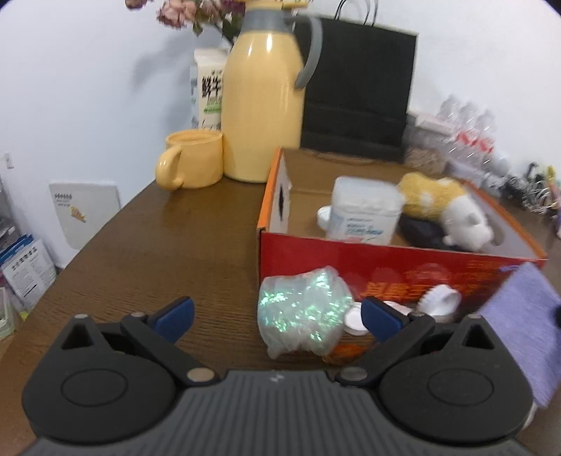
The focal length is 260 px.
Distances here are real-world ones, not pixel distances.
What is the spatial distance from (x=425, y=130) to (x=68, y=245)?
1.413 m

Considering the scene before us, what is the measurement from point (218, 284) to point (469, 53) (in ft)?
2.599

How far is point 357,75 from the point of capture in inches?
17.42

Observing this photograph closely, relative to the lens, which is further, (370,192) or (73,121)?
(73,121)

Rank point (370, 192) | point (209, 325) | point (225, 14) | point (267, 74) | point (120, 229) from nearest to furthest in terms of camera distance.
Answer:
point (209, 325), point (370, 192), point (120, 229), point (267, 74), point (225, 14)

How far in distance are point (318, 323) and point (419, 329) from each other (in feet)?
0.251

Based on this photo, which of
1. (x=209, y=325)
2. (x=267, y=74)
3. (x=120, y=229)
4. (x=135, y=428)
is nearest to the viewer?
(x=135, y=428)

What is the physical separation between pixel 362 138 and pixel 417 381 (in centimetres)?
53.4

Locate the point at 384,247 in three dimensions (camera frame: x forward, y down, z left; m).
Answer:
(0.179, 0.009, -0.076)

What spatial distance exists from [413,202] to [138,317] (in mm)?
302

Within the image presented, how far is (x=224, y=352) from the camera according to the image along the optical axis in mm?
177

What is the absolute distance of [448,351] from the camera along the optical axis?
6.0 cm

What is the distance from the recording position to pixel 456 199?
0.262 m

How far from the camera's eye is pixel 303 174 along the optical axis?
39.0 cm

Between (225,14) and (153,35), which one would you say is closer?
(225,14)

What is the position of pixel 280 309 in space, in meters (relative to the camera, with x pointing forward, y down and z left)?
(0.154, 0.046, -0.001)

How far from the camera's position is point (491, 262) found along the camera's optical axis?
7.15 inches

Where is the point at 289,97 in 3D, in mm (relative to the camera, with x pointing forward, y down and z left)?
(363, -209, -16)

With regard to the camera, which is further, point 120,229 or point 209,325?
point 120,229

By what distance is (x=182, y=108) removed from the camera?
0.613 metres

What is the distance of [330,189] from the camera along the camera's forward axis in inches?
15.79

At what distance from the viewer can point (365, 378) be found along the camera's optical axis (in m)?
0.059

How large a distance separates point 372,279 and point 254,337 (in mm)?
104
